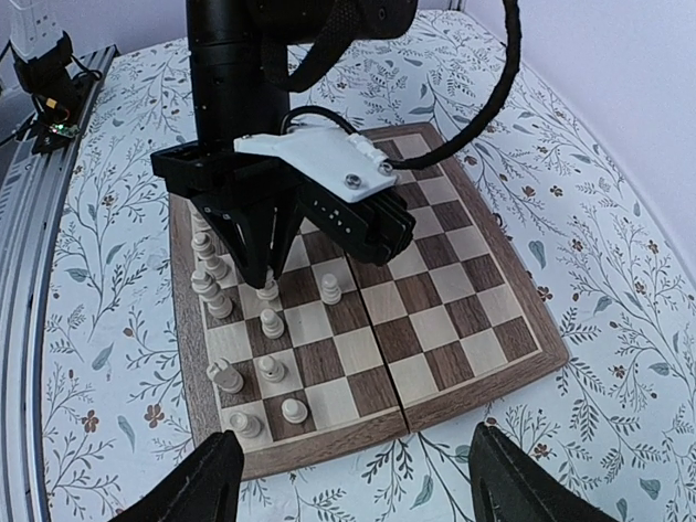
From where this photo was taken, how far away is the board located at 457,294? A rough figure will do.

29 centimeters

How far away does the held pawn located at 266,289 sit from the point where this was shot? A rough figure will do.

27 centimeters

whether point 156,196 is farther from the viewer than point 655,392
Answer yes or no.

Yes

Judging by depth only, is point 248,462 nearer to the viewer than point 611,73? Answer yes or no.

Yes

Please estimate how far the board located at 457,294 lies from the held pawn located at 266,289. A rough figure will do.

15 centimeters

